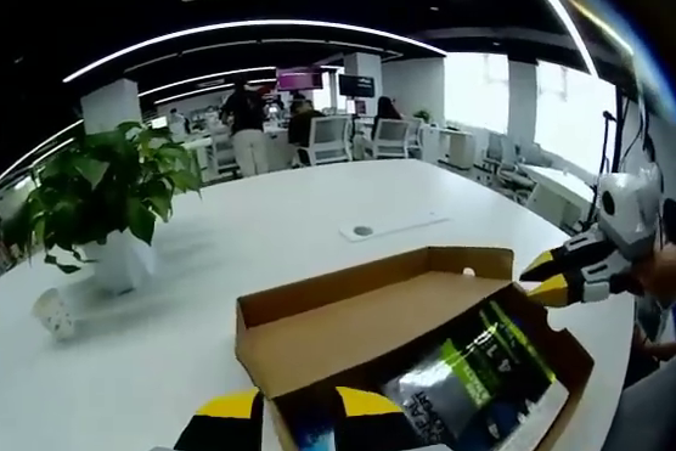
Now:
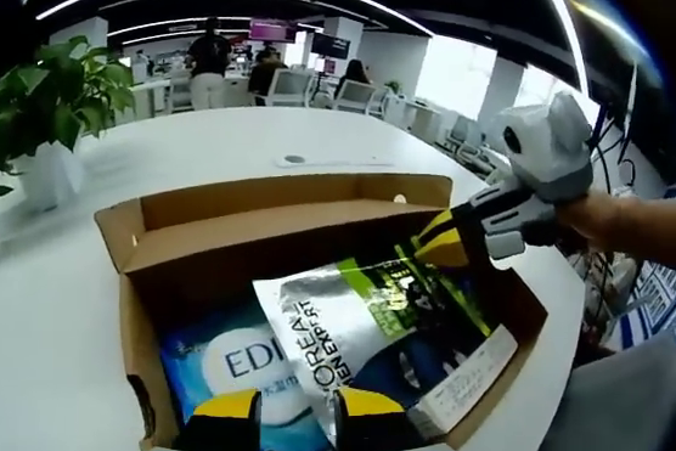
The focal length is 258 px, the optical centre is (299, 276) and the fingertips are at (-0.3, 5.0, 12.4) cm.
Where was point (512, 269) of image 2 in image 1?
[566, 329]
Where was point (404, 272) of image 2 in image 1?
[489, 342]
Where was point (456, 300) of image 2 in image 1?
[531, 354]
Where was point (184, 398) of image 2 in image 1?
out of view
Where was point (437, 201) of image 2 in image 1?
[502, 273]
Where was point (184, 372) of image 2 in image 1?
out of view
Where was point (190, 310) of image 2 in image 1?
[316, 409]
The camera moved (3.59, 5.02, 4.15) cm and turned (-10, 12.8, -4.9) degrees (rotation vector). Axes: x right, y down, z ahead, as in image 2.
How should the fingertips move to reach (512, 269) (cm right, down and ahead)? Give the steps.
In image 1: (566, 329)
Lens distortion: too large to triangulate
Estimated depth ≈ 17.6 cm
Right of the camera ≈ 19.6 cm
Down from the camera ≈ -0.7 cm
From the fingertips = (right, down, depth) − fingertips = (19.6, -0.7, 17.6) − (-0.3, 5.0, 12.4) = (19.9, -5.7, 5.2) cm
Between the fingers? no
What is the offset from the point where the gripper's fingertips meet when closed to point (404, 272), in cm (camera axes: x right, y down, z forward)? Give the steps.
In image 1: (489, 342)
Lens distortion: too large to triangulate
Estimated depth ≈ 19.3 cm
Right of the camera ≈ 8.3 cm
Down from the camera ≈ -0.3 cm
From the fingertips = (right, down, depth) − fingertips = (8.3, -0.3, 19.3) − (-0.3, 5.0, 12.4) = (8.6, -5.3, 6.9) cm
Between the fingers? no
